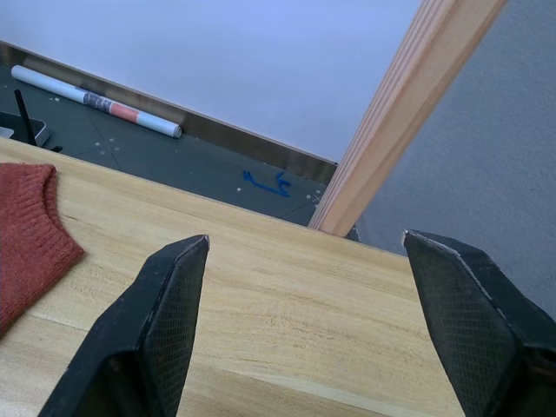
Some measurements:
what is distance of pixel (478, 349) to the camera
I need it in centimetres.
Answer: Roughly 6.8 centimetres.
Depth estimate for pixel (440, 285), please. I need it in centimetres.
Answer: About 8.3 centimetres.
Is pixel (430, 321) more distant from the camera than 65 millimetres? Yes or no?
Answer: yes
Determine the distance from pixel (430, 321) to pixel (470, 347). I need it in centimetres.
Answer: roughly 2.1 centimetres
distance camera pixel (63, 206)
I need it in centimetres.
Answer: Estimated at 24.7 centimetres.
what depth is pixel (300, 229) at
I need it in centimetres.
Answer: Close to 28.3 centimetres.
